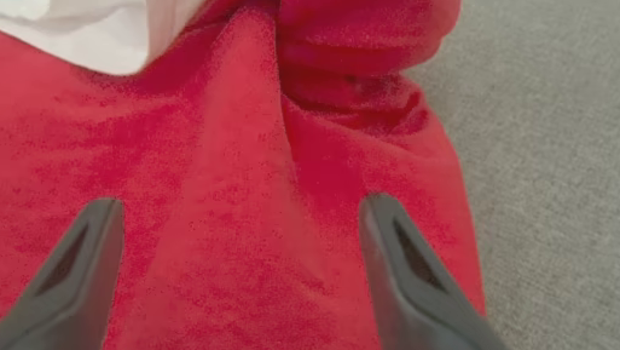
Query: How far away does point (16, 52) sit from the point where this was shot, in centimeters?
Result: 19.3 centimeters
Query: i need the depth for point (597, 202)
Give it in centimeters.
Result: 18.8 centimeters
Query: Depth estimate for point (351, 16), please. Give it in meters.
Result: 0.183 meters
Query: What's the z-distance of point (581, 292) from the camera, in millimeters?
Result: 166 millimeters
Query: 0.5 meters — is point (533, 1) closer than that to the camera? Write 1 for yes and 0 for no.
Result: 1
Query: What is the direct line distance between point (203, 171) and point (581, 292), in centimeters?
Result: 10.8 centimeters
